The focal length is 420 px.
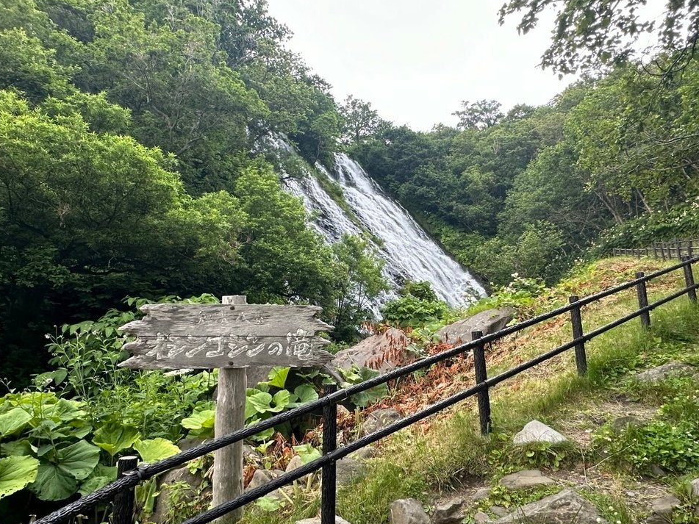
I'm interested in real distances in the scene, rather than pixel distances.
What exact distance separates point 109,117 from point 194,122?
228 inches

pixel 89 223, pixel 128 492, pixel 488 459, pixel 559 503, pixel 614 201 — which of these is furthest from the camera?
pixel 614 201

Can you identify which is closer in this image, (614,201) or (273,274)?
(273,274)

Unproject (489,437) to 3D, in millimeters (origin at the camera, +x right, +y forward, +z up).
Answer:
(1035, 3134, -1304)

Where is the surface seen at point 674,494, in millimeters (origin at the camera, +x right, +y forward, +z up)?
(1846, 2405, -1325)

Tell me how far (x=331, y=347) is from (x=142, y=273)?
5800 mm

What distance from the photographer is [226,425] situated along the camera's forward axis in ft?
9.70

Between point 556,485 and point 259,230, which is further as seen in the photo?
point 259,230

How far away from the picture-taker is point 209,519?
1.87 m

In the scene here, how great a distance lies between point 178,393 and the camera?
16.5 feet

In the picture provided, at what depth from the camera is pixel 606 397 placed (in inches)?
152

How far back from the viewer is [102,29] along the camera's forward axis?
15518mm

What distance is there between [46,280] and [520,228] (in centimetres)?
3187

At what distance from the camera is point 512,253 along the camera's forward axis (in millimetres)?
28680

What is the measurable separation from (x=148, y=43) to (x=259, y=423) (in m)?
17.7

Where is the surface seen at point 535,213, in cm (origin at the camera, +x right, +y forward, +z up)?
(1417, 3252, 369)

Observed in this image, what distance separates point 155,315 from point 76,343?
14.0 feet

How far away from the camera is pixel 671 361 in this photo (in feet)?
14.0

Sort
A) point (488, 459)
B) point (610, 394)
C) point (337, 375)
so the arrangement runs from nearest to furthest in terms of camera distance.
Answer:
1. point (488, 459)
2. point (610, 394)
3. point (337, 375)

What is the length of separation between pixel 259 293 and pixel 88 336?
685 centimetres

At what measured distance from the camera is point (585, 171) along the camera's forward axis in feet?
96.8

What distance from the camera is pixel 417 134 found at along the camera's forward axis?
151 feet

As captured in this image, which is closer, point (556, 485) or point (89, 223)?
point (556, 485)
